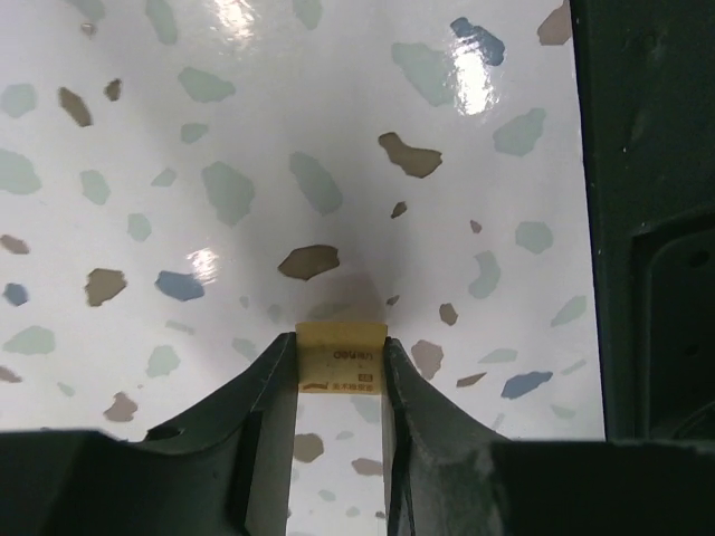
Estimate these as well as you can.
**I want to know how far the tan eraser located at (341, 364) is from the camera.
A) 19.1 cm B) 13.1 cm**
B

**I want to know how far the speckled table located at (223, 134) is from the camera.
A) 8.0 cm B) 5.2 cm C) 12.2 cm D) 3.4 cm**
C

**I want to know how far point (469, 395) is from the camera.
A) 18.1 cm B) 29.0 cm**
A

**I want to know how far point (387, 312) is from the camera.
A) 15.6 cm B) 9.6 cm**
A

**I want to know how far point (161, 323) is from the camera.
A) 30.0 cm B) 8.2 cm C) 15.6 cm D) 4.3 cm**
C

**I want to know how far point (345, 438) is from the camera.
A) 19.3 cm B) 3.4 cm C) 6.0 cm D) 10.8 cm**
A

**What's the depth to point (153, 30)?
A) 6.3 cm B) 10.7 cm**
B

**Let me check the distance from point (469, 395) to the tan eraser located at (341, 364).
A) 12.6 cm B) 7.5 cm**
B

